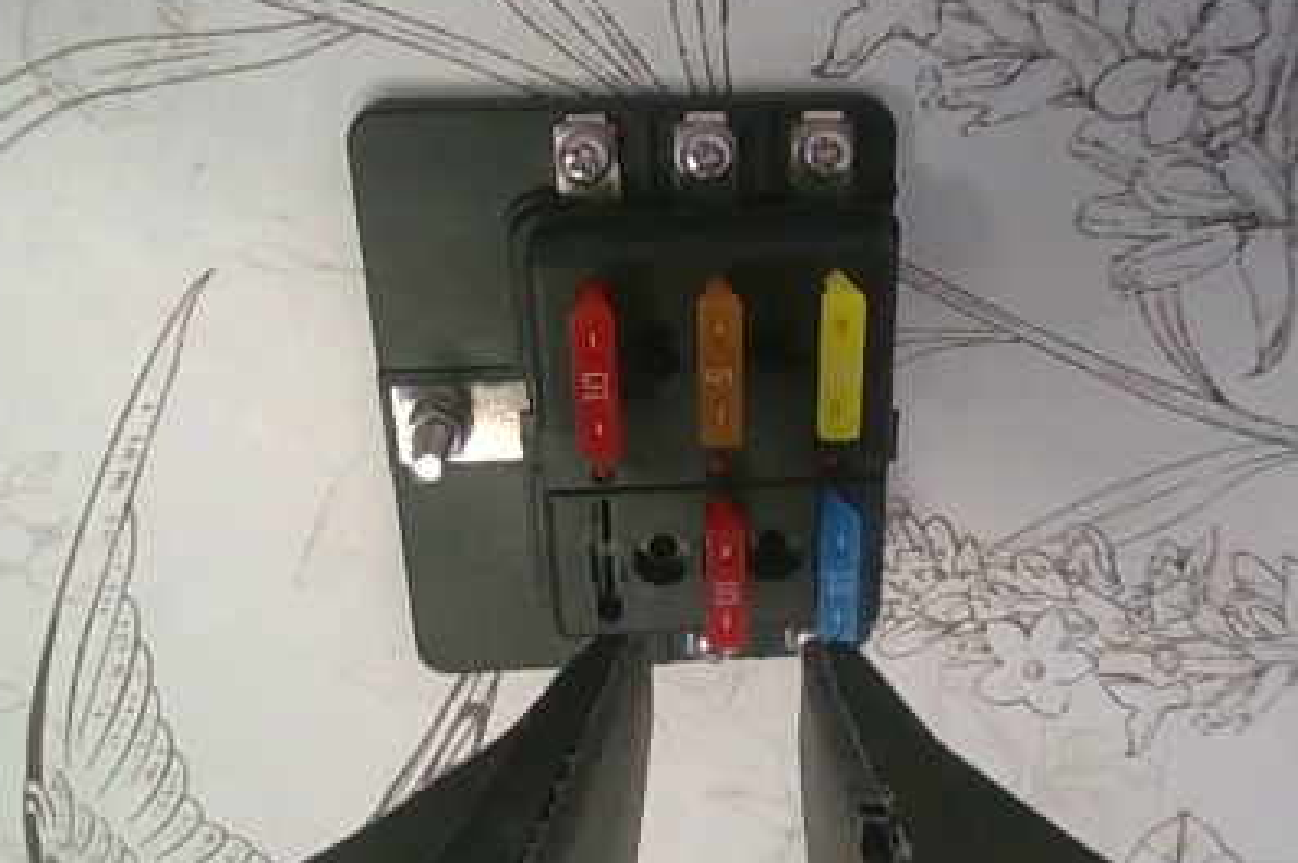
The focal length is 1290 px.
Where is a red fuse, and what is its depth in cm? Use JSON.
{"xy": [596, 403], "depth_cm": 16.1}
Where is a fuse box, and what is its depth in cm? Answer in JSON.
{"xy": [635, 292], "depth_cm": 16.2}
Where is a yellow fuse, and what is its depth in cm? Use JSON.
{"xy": [845, 308], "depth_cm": 16.0}
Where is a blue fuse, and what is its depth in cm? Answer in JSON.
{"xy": [838, 567], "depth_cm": 17.4}
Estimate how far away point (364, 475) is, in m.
0.189
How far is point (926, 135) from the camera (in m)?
0.173
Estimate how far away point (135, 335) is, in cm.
17.6
